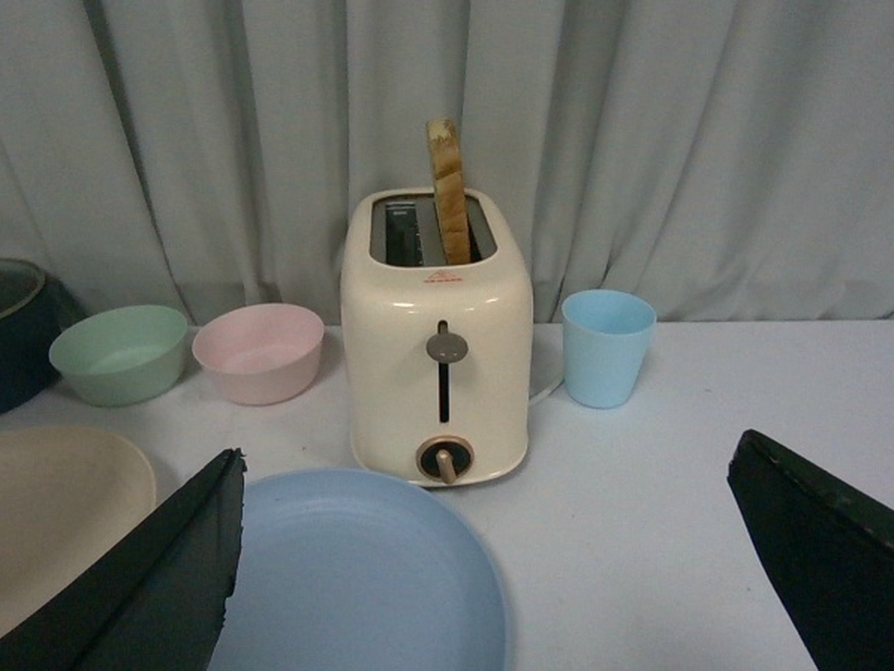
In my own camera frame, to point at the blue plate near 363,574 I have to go down.
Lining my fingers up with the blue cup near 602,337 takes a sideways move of 136 millimetres to the right.
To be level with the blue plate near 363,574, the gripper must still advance 166 millimetres.
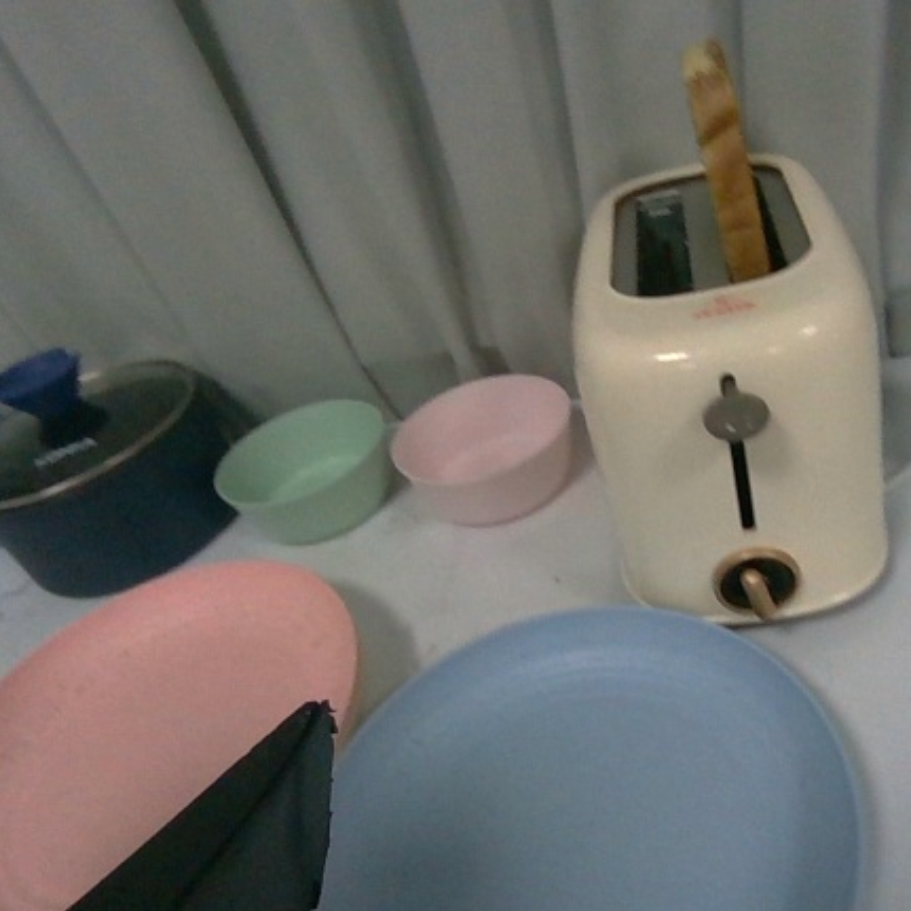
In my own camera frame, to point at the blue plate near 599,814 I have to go down.
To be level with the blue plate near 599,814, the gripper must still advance 166 millimetres.
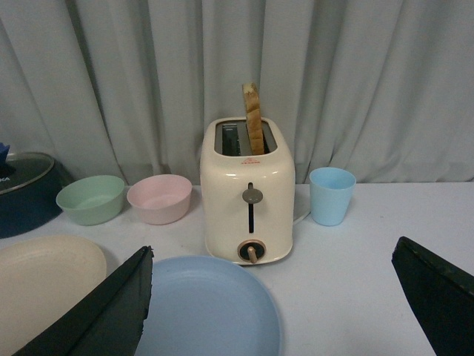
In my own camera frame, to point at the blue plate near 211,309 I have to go down.
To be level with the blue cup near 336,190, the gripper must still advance 316 millimetres.
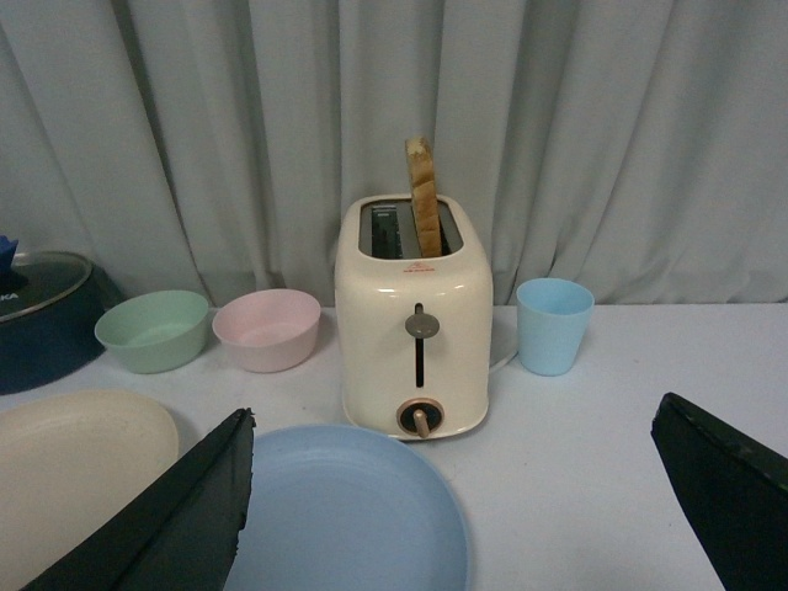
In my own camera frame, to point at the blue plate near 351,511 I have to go down.
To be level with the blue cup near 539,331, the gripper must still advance 325 millimetres.
